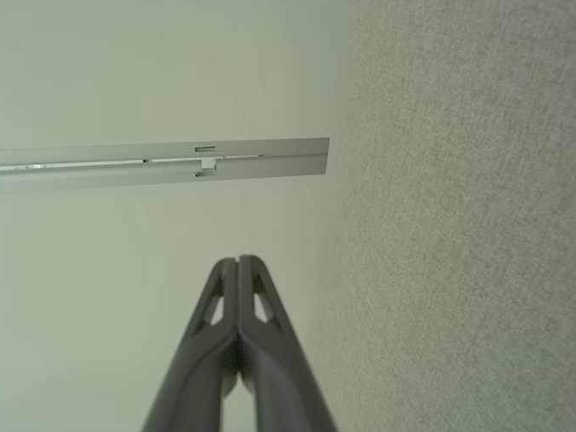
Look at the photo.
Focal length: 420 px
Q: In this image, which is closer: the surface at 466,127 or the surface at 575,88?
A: surface at 575,88
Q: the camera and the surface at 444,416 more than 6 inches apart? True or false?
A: true
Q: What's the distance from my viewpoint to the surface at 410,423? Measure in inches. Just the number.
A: 10.6
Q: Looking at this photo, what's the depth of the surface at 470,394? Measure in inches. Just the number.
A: 8.4
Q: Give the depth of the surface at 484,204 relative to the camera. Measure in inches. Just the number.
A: 7.9
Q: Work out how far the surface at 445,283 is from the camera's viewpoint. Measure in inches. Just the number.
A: 9.0
